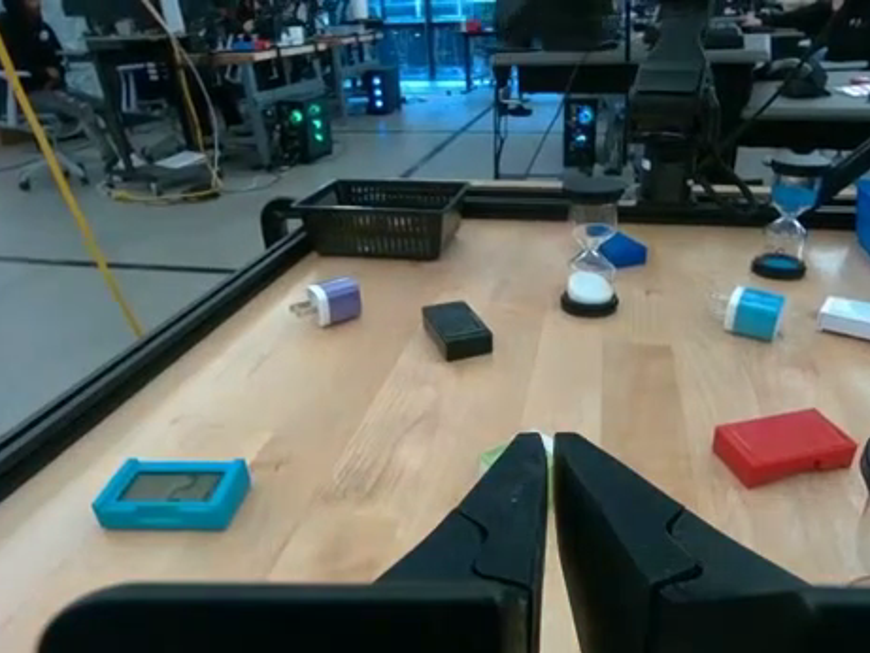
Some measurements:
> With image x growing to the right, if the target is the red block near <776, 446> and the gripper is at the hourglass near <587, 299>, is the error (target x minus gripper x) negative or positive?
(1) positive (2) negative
(1)
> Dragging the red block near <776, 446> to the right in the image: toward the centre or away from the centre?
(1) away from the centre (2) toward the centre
(1)
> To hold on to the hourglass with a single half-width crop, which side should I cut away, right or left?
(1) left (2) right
(1)
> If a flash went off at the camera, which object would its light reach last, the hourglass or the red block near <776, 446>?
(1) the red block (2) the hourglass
(2)
